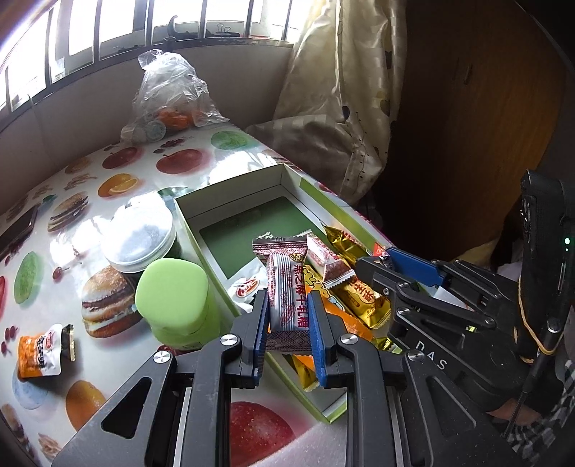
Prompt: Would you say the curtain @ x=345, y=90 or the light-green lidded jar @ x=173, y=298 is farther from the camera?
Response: the curtain

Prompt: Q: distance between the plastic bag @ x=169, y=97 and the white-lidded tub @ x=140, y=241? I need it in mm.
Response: ~349 mm

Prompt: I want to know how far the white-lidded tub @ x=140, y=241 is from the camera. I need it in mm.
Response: ~146 mm

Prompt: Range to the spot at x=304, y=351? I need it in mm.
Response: ~104 mm

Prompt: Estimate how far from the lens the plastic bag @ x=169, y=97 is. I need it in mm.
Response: ~320 mm

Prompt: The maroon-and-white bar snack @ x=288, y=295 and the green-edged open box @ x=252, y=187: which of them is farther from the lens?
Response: the green-edged open box

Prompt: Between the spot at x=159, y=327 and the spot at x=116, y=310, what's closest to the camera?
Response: the spot at x=159, y=327

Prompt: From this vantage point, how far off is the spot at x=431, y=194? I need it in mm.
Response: ~699 mm

